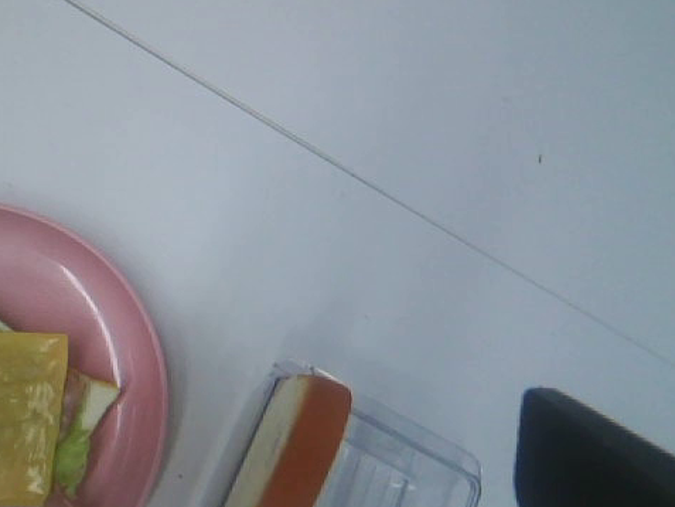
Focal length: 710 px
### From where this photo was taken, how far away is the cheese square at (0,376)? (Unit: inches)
13.0 inches.

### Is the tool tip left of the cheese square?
No.

